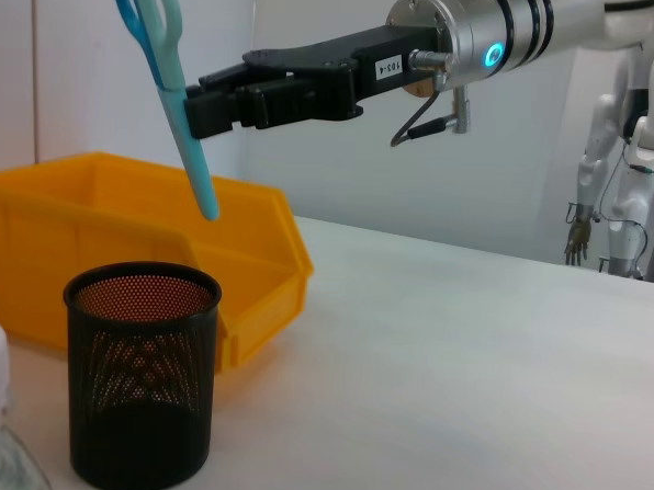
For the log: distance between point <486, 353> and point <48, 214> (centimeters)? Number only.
35.6
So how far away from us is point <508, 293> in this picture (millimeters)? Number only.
694
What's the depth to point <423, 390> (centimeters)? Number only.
49.2
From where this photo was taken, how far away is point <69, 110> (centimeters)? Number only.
55.4
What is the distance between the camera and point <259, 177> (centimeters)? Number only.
90.4
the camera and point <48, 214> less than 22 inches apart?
Yes
